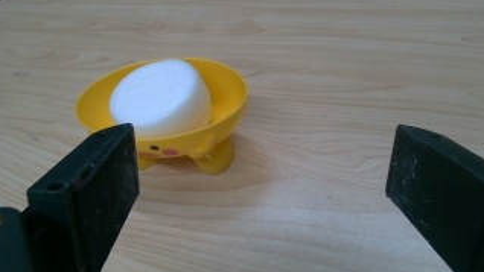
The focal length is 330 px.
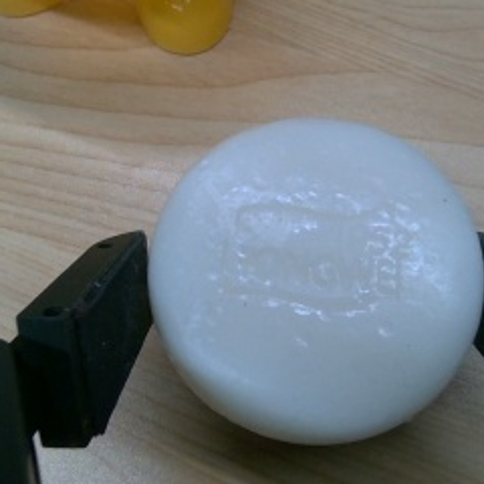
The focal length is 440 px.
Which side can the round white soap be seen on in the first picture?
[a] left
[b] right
[a]
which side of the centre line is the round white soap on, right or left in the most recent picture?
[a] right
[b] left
[a]
